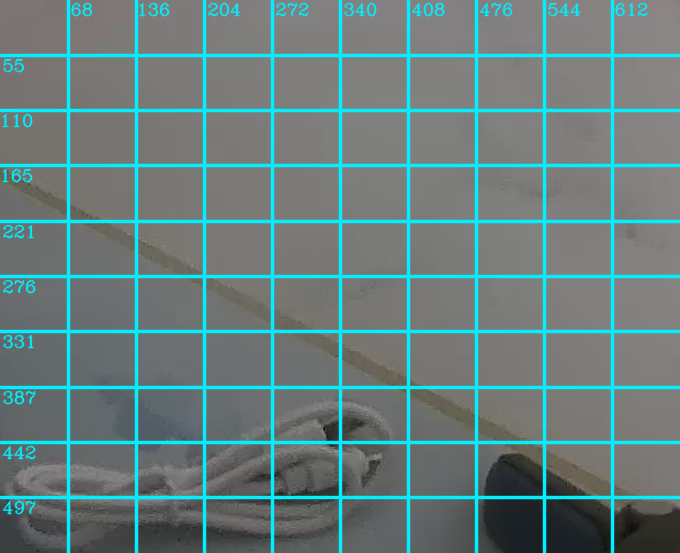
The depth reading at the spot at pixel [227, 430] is 161 millimeters.
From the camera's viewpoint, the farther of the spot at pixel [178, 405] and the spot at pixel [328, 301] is the spot at pixel [328, 301].
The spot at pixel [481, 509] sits 154 millimeters from the camera.
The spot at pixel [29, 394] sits 162 millimeters from the camera.
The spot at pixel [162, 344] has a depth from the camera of 176 millimeters.
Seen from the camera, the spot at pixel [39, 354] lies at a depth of 170 millimeters.
